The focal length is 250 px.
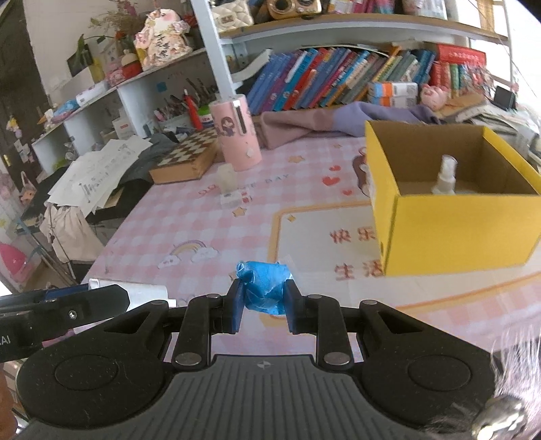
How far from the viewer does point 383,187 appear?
0.268 metres

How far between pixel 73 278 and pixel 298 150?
1.222 m

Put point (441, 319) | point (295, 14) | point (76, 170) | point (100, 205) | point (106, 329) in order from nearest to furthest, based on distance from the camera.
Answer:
point (106, 329)
point (441, 319)
point (295, 14)
point (100, 205)
point (76, 170)

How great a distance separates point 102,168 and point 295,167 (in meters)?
0.629

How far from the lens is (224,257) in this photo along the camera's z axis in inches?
14.48

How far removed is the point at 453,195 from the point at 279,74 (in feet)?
2.149

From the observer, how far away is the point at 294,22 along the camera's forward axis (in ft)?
1.614

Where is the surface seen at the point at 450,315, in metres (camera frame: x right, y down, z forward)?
(0.211, 0.100, 0.211)

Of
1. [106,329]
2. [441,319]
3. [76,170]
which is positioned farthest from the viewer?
[76,170]

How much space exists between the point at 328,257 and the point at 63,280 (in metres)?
1.237

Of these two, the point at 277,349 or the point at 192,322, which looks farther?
the point at 277,349

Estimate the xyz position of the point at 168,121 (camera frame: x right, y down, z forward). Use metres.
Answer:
(-0.363, -0.402, 0.871)

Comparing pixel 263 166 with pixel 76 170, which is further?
pixel 76 170

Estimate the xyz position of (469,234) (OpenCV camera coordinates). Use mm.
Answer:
(224, 9, 205)

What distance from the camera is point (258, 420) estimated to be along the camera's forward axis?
0.037 m

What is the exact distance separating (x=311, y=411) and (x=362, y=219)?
35.6cm

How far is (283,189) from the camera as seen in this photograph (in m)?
0.472

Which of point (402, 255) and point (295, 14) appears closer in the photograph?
point (402, 255)

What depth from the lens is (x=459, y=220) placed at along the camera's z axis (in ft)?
0.654

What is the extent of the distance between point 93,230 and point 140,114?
487 millimetres

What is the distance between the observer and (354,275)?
0.958 feet

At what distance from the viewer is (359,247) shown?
32.2 centimetres

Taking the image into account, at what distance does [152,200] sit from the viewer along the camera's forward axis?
0.566 m
